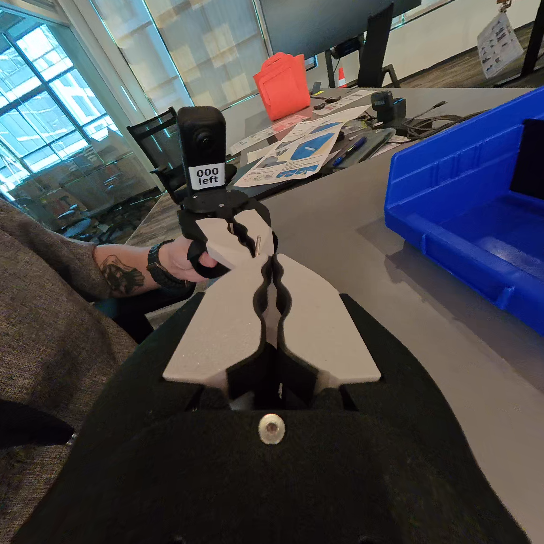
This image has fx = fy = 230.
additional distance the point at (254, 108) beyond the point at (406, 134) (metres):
3.60
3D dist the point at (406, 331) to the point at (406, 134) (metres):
0.58
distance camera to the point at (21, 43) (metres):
3.18
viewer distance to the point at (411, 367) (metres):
0.07
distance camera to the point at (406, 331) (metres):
0.20
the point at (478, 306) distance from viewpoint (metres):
0.19
